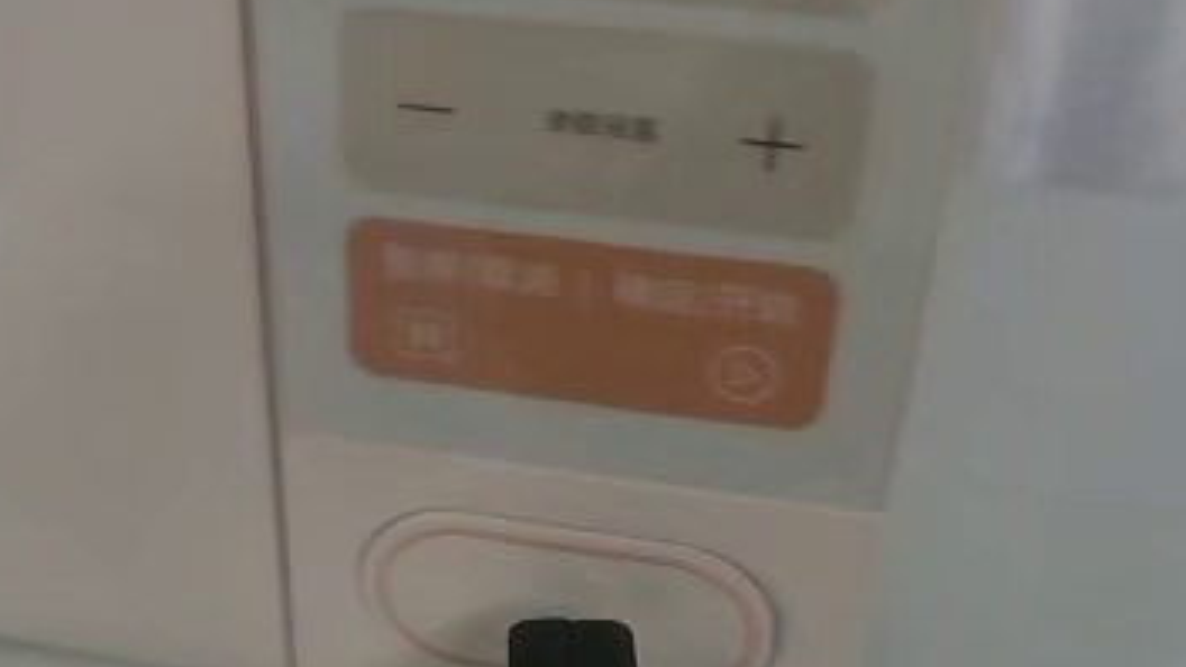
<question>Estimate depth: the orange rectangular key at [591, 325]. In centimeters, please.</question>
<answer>It's 16.1 centimeters away.</answer>
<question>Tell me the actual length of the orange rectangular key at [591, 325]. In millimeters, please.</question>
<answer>Roughly 59 millimeters.</answer>
